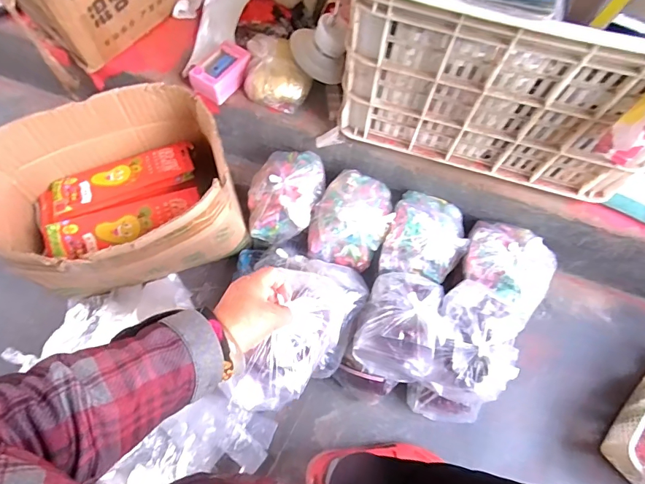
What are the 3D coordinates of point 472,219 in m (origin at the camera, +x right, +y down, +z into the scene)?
(0.292, -0.043, 0.792)

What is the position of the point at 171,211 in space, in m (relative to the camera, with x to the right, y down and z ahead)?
(-0.263, -0.054, 0.707)

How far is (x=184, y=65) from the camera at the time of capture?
80.5 cm

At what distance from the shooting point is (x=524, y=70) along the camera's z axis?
50.9 centimetres

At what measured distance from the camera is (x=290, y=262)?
28.33 inches

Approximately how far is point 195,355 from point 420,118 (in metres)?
0.486

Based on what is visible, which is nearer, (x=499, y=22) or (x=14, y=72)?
(x=499, y=22)

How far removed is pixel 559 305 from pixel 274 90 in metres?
0.712

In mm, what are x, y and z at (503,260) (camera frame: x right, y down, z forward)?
(296, 30, 665)

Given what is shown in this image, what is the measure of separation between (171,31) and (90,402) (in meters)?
0.825

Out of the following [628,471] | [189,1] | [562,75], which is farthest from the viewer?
[189,1]

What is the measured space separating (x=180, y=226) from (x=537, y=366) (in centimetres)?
69.0

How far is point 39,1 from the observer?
649 mm

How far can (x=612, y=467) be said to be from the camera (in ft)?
2.395

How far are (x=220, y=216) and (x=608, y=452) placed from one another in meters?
0.788

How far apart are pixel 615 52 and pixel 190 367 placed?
54.9cm

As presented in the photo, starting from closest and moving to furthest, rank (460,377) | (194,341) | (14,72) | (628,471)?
(194,341), (460,377), (628,471), (14,72)

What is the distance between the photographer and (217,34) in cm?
81.5

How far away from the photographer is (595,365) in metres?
0.790

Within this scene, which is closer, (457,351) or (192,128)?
(457,351)

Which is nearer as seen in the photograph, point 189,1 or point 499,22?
point 499,22

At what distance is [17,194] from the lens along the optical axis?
67.1 centimetres

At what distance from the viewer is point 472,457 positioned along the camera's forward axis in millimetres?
719
